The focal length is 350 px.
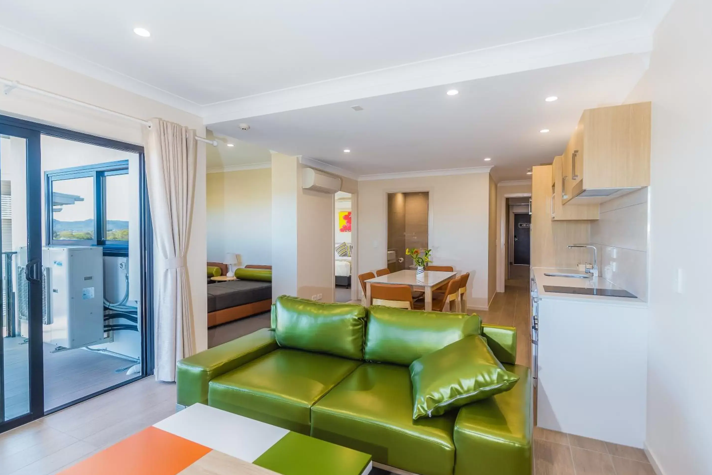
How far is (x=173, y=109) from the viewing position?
3437 millimetres

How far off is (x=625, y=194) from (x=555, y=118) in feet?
3.72

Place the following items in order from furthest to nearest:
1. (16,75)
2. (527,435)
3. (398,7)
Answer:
1. (16,75)
2. (398,7)
3. (527,435)

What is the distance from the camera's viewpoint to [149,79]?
119 inches

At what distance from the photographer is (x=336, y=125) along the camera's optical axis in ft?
12.3

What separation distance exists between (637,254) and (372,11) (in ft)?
8.05

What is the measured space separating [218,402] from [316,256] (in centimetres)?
362

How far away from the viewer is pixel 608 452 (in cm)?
216

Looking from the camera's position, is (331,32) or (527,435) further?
(331,32)

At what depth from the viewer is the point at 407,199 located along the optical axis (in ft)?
24.6

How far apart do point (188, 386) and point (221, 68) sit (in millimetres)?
2371

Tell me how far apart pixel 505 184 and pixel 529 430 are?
7345mm

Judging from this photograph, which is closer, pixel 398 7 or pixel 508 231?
pixel 398 7

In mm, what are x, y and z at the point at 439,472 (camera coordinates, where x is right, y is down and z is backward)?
(386, 1079, -1598)

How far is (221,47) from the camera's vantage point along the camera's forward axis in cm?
249

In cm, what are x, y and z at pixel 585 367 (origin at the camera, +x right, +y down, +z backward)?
(155, 88, -233)

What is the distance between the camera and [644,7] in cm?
202

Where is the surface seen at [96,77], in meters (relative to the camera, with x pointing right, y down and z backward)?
(-2.07, -1.28, -2.81)

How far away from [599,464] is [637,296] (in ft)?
3.68

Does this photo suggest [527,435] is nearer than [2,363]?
Yes

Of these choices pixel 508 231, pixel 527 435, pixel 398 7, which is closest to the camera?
pixel 527 435

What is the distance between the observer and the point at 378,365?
2.36 metres

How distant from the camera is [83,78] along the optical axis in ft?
8.99
